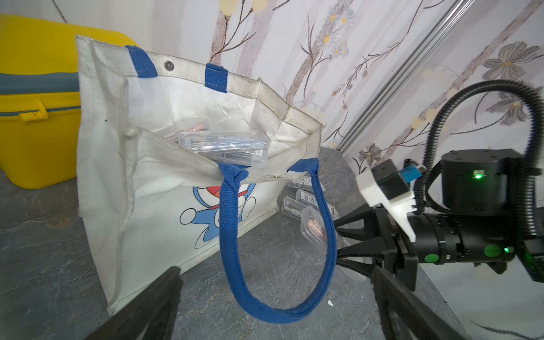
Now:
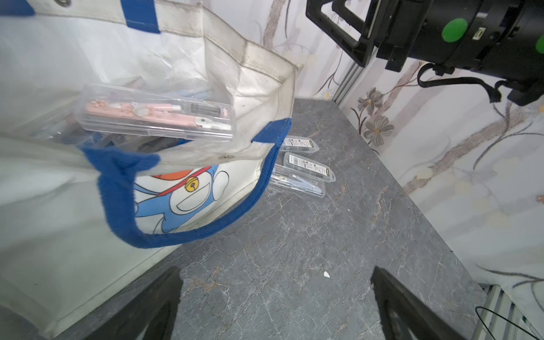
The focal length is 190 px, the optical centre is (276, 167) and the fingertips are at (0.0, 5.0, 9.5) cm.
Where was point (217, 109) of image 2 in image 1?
[266, 147]
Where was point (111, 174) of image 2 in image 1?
[230, 180]
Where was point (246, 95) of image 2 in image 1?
[280, 140]
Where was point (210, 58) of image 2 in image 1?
[258, 112]
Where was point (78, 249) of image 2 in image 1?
[156, 238]
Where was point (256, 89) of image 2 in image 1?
[288, 137]
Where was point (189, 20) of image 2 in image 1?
[249, 87]
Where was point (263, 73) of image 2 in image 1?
[296, 127]
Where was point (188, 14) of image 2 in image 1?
[250, 84]
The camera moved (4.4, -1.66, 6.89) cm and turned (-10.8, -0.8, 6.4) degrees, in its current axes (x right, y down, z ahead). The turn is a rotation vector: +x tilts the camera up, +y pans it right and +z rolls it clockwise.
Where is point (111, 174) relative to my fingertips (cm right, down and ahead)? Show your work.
In image 1: (230, 180)
Lens distortion: small
Corrected for the turn = (230, 180) rotated by (10.8, 0.8, -6.4) degrees = (232, 149)
Shift in x = 232 - 111 = 121 px
Pixels from centre = 232 - 276 = -44 px
Depth = (focal length × move right - pixels from centre × move ahead) / shift = (190 × 4.4 - (-44) × 6.89) / 121 = (836 - (-303.16)) / 121 = 1139.16 / 121 = 9.4 cm
Right of the camera = (x - centre x) × depth / focal length = (111 - 276) × 9.4 / 190 = -8.2 cm
Down from the camera = (y - centre y) × depth / focal length = (174 - 167) × 9.4 / 190 = 0.3 cm
From the fingertips = (right, down, depth) - fingertips = (-8.2, 0.3, 9.4) - (0.0, 5.0, 9.5) = (-8.2, -4.7, -0.1) cm
Between the fingers? no
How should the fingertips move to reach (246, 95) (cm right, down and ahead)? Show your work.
In image 1: (280, 140)
Lens distortion: small
Corrected for the turn = (280, 140) rotated by (10.8, 0.8, -6.4) degrees = (278, 102)
Shift in x = 278 - 246 = 32 px
Pixels from centre = 278 - 276 = 2 px
Depth = (focal length × move right - pixels from centre × move ahead) / shift = (190 × 4.4 - 2 × 6.89) / 32 = (836 - 13.78) / 32 = 822.22 / 32 = 25.7 cm
Right of the camera ≈ -4.1 cm
Down from the camera ≈ -9.2 cm
From the fingertips = (right, down, depth) - fingertips = (-4.1, -9.2, 25.7) - (0.0, 5.0, 9.5) = (-4.1, -14.2, 16.2) cm
Between the fingers? no
